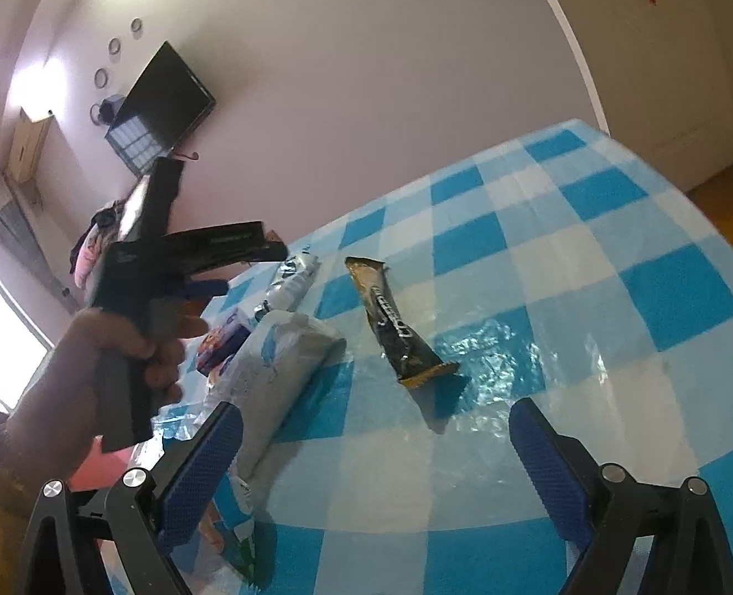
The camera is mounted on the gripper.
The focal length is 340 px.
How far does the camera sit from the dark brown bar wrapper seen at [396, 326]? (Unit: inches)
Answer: ~7.4in
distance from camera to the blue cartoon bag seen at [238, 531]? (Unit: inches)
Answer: ~5.6in
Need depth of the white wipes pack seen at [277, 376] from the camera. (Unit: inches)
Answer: ~8.8in
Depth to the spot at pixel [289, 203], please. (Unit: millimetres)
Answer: ~1569mm
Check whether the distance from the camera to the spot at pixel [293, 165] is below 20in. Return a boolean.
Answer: false
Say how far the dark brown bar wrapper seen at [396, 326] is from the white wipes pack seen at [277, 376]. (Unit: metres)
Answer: ~0.094m
